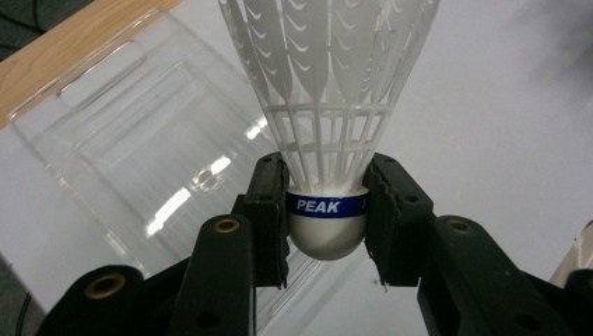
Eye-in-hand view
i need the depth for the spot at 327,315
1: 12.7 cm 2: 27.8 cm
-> 2: 27.8 cm
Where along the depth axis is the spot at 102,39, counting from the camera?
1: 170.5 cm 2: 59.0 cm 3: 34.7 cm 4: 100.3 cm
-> 3: 34.7 cm
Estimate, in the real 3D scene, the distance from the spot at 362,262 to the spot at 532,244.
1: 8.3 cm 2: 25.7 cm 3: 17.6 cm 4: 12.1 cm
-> 3: 17.6 cm
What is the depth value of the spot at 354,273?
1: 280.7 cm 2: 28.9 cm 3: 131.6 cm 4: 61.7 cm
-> 2: 28.9 cm
